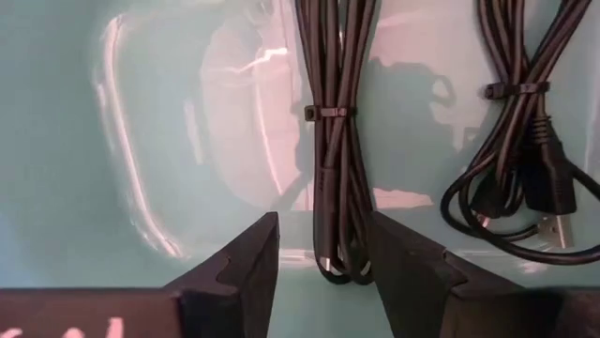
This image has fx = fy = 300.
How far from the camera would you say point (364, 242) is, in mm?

Somewhere near 137 millimeters.

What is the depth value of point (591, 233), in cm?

Somewhere near 12.5 centimeters.

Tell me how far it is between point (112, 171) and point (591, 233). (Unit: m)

Looks like 0.245 meters.

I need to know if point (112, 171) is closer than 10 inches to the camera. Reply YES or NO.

YES

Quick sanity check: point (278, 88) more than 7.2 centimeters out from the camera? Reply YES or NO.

YES

